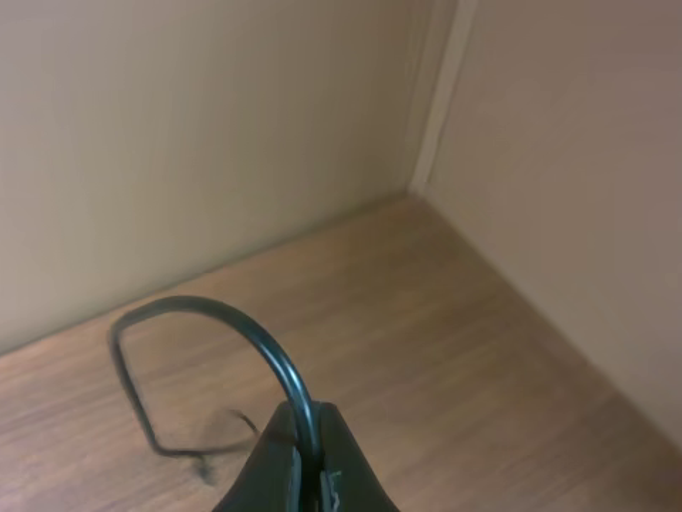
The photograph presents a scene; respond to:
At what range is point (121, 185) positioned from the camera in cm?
47.9

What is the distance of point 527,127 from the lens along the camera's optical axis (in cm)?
53.7

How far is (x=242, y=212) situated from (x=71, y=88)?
0.26 meters

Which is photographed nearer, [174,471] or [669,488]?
[174,471]

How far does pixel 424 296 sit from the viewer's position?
0.62 metres

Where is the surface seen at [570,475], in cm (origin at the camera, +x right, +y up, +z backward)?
(23.6, -22.7, -49.0)

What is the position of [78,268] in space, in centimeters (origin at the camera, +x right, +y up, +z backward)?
(-30.9, -1.4, -52.0)

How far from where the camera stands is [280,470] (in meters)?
0.07

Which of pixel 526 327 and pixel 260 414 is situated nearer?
pixel 260 414

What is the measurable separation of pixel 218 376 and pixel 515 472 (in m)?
0.34

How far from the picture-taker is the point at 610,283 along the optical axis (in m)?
0.52

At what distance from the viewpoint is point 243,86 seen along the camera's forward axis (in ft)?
1.58

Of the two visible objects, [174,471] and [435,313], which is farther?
[435,313]

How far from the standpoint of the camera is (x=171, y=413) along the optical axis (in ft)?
1.63

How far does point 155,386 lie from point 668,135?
566 mm

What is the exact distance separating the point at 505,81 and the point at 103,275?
531mm

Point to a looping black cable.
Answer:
(232, 316)

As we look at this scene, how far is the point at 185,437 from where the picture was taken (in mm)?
483
